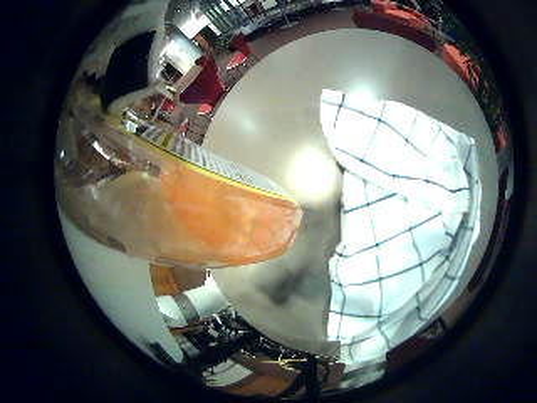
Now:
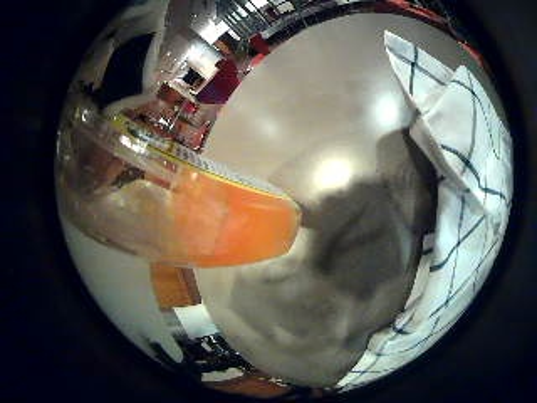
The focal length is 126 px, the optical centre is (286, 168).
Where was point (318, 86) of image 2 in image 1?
[285, 109]
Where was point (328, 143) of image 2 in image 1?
[289, 149]
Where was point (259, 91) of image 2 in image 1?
[244, 106]
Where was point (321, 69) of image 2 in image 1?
[289, 94]
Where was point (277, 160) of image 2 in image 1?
[260, 159]
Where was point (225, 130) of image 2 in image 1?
[218, 135]
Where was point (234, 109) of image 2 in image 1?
[224, 119]
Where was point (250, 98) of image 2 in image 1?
[237, 111]
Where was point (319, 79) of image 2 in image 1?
[287, 103]
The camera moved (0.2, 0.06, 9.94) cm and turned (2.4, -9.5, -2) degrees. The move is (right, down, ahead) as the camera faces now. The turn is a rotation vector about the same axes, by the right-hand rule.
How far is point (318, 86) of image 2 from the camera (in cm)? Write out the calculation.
Same point in image 1: (285, 109)
Lens distortion: too large to triangulate
Depth by eye: about 15.2 cm
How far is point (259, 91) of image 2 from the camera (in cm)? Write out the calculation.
Same point in image 1: (244, 106)
Lens distortion: too large to triangulate
Depth by eye: about 23.2 cm
